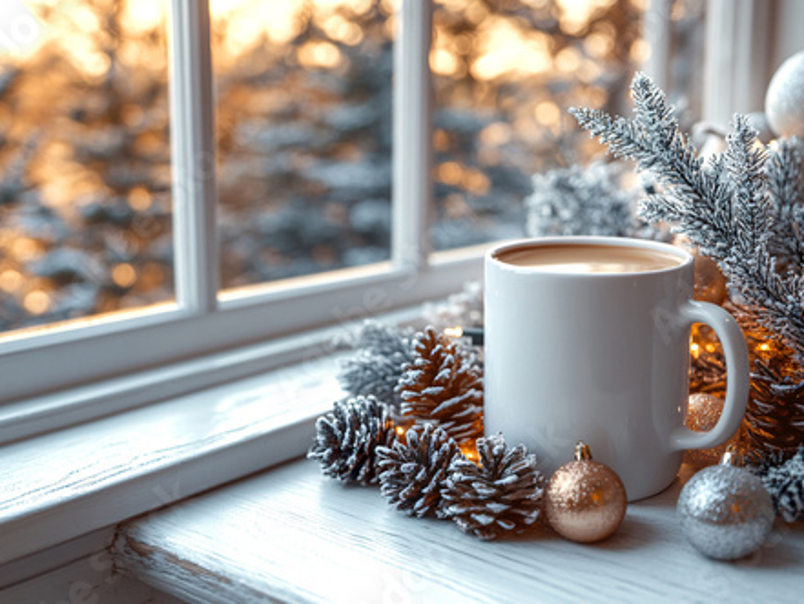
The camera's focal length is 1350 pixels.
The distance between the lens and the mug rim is 61.3 cm.
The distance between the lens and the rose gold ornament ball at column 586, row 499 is 53.0 cm.
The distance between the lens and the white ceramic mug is 54.9 cm.
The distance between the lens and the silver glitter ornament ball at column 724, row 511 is 51.6 cm.
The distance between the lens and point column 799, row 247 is 61.4 cm.
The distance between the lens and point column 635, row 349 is 55.1 cm.
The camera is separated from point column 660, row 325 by 55.4 cm.
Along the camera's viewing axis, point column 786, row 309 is 56.9 cm out.
